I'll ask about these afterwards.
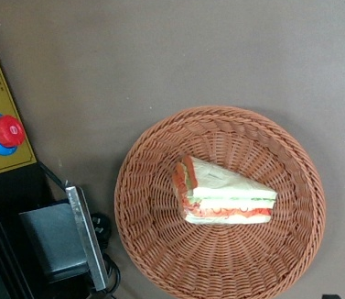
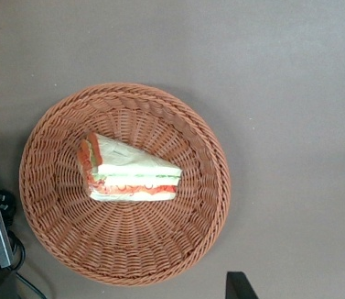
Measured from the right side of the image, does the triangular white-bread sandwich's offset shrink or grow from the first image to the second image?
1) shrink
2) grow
2
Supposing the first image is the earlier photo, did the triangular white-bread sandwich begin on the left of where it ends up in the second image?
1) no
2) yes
1
